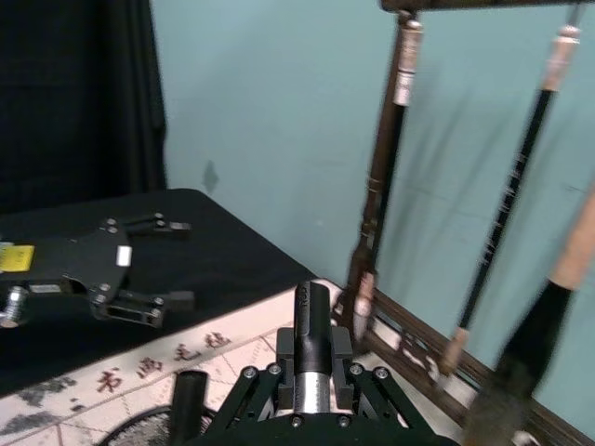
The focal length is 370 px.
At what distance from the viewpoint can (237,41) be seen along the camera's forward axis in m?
0.571

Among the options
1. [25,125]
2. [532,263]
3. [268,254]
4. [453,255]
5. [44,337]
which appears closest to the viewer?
[532,263]

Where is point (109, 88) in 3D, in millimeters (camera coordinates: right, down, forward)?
(-506, -362, 968)

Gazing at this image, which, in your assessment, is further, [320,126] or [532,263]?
[320,126]

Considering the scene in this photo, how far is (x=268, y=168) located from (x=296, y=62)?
161mm

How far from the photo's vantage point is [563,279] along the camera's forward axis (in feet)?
0.607

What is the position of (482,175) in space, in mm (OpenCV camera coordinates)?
(164, -43, 324)

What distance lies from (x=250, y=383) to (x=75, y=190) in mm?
1090

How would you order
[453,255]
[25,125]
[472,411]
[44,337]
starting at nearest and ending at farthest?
1. [472,411]
2. [453,255]
3. [44,337]
4. [25,125]

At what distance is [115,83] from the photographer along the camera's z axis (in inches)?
36.59

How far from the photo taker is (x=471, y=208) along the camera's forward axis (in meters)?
0.337

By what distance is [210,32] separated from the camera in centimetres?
62.9

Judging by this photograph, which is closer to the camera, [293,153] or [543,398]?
[543,398]

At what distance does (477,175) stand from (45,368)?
0.477 metres

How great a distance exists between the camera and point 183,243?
55.1 cm

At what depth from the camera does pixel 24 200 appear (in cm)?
94.9

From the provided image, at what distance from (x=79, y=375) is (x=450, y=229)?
0.410 m

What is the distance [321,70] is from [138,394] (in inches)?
16.22

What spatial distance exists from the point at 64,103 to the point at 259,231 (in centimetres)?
69.7

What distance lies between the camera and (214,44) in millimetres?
625

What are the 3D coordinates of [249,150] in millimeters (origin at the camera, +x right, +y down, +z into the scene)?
(-80, -120, 603)

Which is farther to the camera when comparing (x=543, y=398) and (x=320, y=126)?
(x=320, y=126)

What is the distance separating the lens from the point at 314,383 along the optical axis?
5.80 inches
